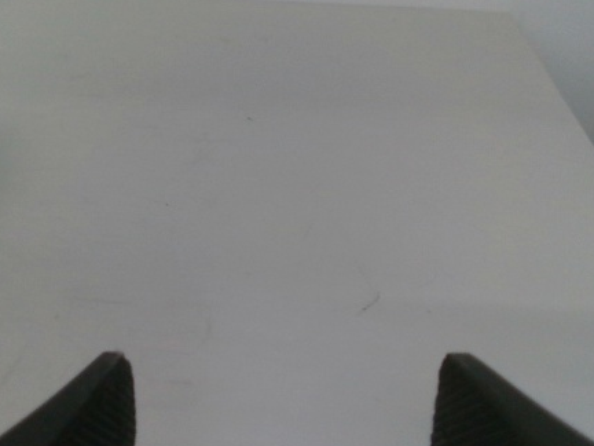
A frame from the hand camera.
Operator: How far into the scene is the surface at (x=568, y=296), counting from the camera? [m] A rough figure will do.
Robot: 0.32 m
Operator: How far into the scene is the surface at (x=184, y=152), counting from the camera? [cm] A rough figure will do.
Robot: 39 cm
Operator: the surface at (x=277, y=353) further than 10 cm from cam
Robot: Yes
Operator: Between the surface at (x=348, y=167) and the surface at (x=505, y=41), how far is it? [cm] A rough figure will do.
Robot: 25 cm
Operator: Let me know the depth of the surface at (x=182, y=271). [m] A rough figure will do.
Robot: 0.31 m
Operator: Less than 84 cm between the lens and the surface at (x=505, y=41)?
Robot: Yes
